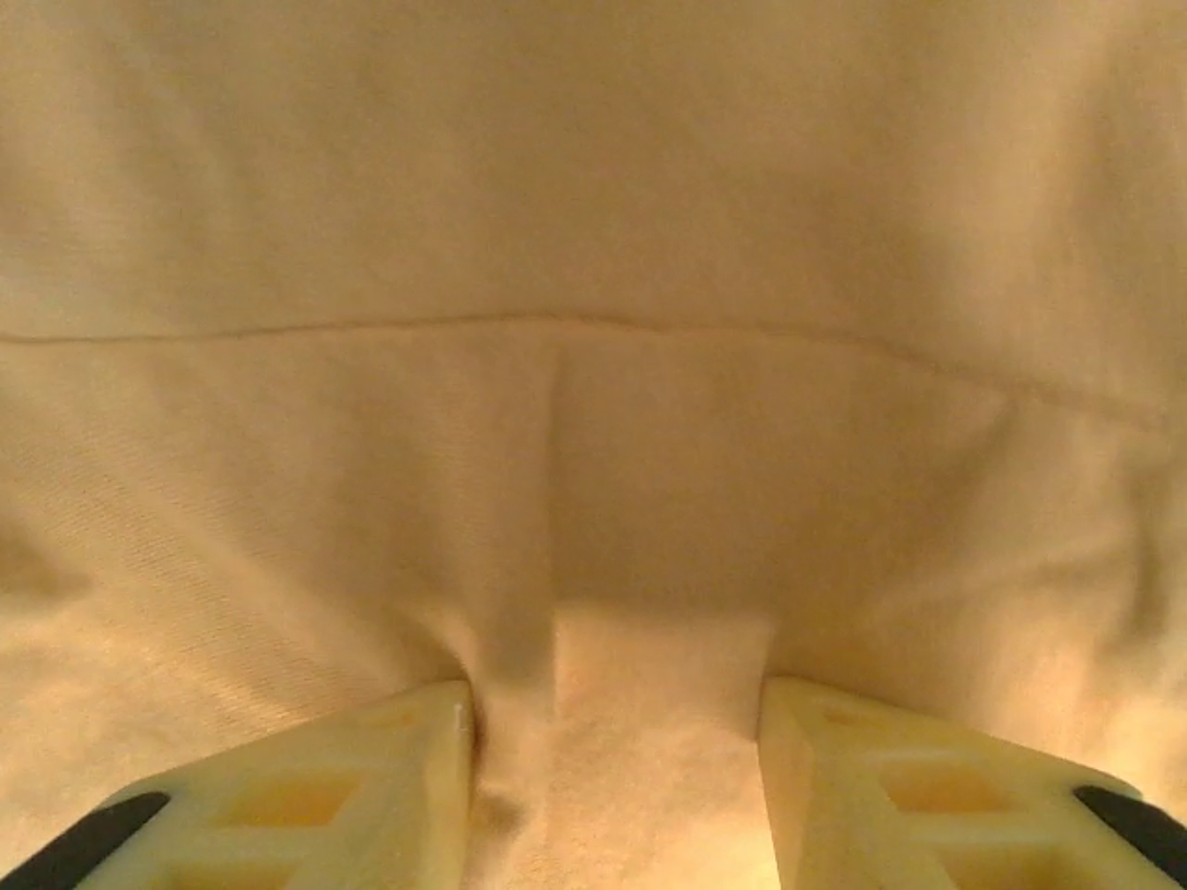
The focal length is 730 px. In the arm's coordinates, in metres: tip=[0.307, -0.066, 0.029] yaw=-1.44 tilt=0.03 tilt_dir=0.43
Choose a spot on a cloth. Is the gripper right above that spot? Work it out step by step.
Cloth: at (616, 362)
Where the gripper would land: (613, 681)
Gap right in the picture ~ 0.001 m
Gap up in the picture ~ 0.044 m
Picture right, in the arm's axes = (cos(yaw), sin(yaw)) = (cos(-1.44), sin(-1.44)) = (0.130, -0.991)
Picture up, in the arm's axes = (-sin(yaw), cos(yaw)) = (0.991, 0.130)
Move = gap right * picture right + gap up * picture up = 0.001 * (0.130, -0.991) + 0.044 * (0.991, 0.130) = (0.044, 0.005) m
Target = tip + move = (0.307, -0.066) + (0.044, 0.005) = (0.351, -0.061) m
Length of the move = sqrt(0.044**2 + 0.005**2) = 0.044 m
Lined up (within 0.02 m)? 0.044 >= 0.02, so no
